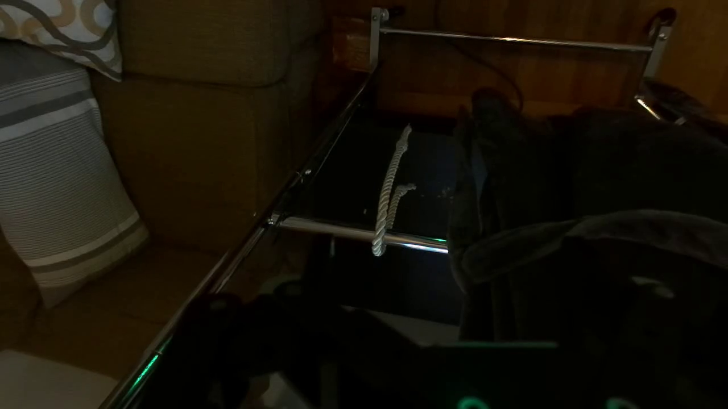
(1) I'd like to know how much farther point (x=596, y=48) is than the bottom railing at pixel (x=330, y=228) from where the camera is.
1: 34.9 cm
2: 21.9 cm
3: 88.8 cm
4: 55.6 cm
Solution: 4
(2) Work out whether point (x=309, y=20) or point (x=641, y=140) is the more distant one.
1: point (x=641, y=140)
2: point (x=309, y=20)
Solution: 2
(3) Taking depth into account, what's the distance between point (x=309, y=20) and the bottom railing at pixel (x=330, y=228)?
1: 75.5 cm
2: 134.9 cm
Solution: 1
